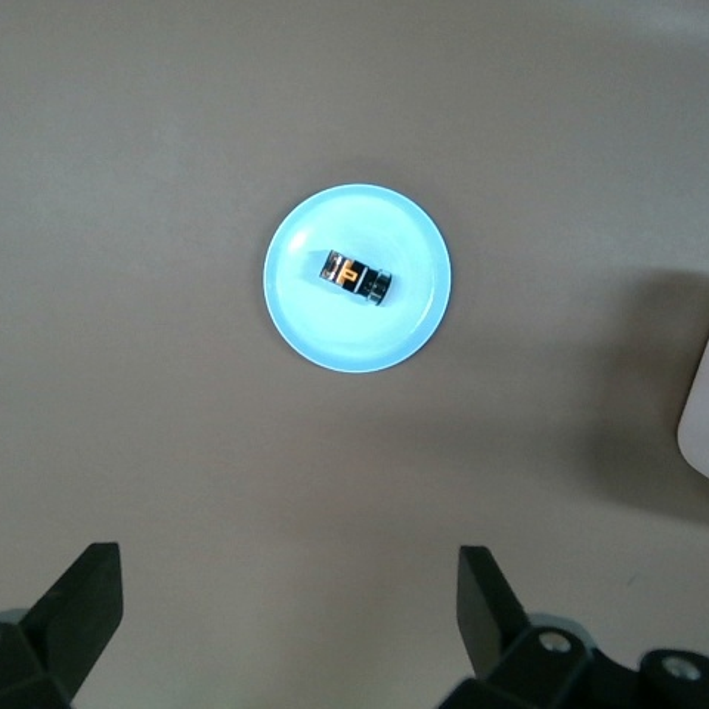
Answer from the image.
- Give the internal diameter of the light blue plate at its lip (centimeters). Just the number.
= 17.2
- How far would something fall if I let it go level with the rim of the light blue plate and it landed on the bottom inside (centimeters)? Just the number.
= 1.3
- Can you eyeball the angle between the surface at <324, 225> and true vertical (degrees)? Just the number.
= 84
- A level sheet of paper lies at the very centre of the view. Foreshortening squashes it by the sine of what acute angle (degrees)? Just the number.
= 81
